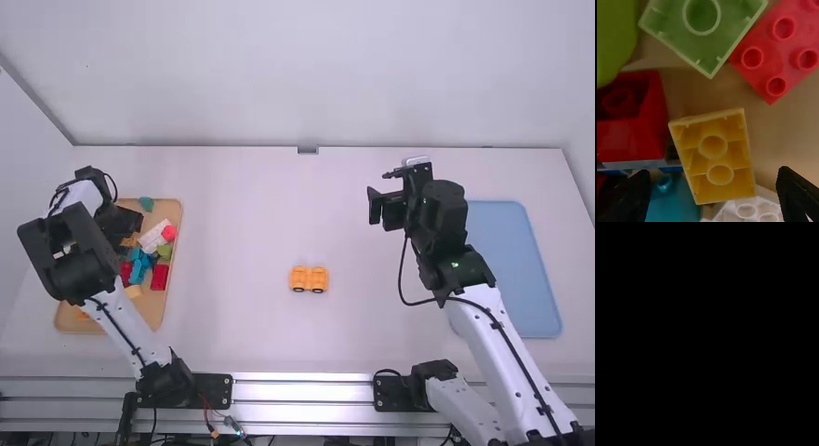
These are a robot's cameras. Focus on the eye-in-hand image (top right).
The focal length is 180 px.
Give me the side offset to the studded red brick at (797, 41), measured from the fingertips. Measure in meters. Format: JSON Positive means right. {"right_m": 0.035}
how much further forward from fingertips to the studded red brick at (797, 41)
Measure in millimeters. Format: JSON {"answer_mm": 11}
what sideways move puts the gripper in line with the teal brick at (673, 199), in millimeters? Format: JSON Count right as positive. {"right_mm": -23}
